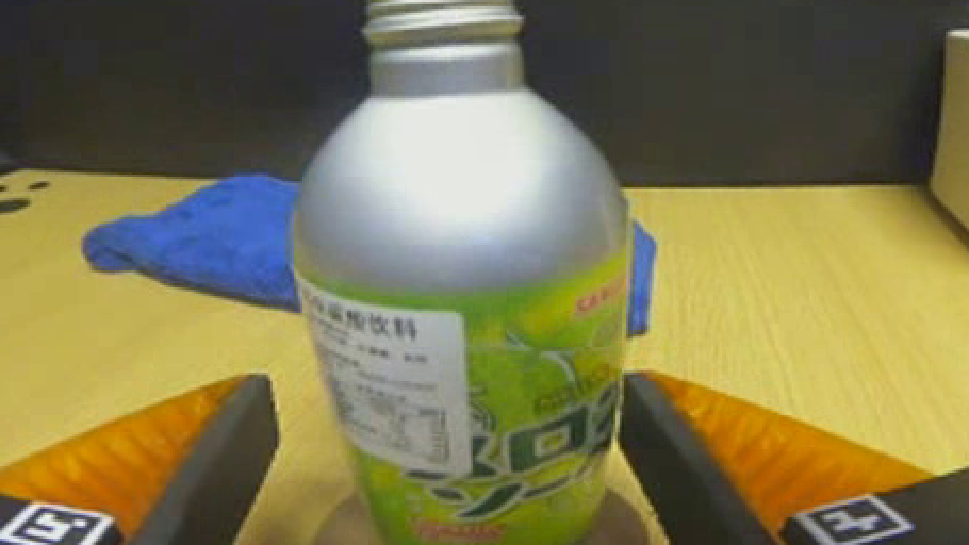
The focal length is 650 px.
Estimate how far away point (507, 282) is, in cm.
9.5
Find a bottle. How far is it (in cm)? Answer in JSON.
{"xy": [463, 207], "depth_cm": 9.5}
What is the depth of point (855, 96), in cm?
38.6
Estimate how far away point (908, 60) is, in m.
0.359
